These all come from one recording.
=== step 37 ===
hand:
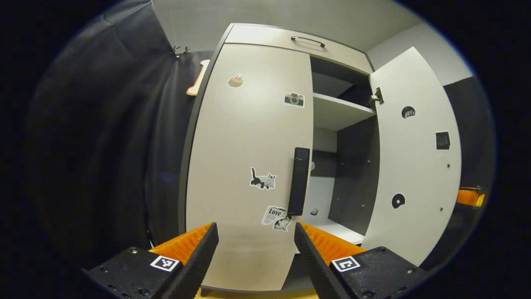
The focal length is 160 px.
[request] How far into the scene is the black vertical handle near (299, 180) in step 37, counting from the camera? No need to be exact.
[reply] 28 cm
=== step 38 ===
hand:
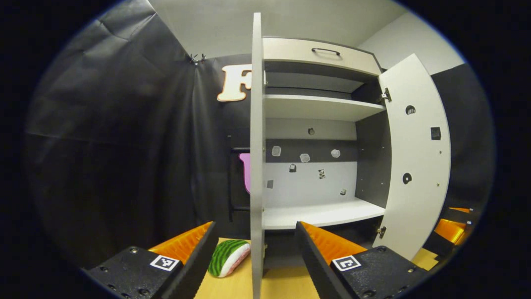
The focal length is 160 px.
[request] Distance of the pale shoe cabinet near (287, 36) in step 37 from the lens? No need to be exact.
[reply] 38 cm
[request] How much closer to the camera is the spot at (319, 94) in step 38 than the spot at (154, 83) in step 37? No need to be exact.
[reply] 24 cm
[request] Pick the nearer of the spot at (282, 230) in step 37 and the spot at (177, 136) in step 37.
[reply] the spot at (282, 230) in step 37
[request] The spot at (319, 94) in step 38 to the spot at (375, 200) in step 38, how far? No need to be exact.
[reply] 31 cm
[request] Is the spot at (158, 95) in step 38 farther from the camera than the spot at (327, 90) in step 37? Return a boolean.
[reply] false
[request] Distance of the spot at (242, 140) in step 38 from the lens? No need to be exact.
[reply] 48 cm
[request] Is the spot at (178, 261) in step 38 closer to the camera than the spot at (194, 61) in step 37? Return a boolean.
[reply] true
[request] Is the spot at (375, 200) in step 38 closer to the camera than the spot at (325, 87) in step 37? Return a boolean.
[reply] true
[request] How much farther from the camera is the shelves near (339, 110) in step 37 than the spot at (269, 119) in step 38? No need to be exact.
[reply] 9 cm
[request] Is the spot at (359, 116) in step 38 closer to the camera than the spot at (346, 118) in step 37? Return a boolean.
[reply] true
